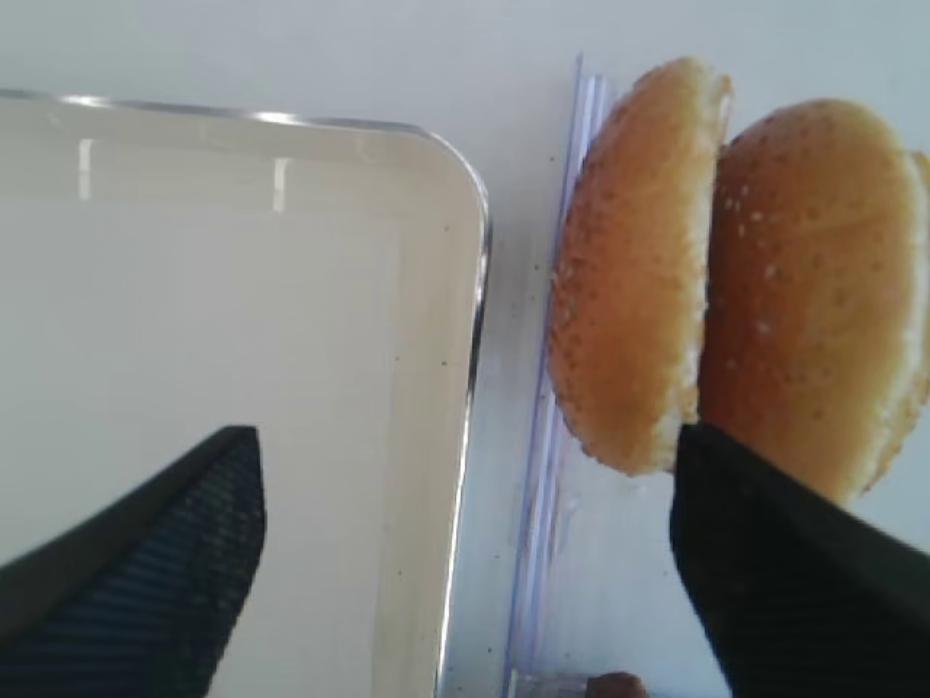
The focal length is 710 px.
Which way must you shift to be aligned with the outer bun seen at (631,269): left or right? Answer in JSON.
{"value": "right"}
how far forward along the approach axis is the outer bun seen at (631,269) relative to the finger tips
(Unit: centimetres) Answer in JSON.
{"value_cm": 2.1}
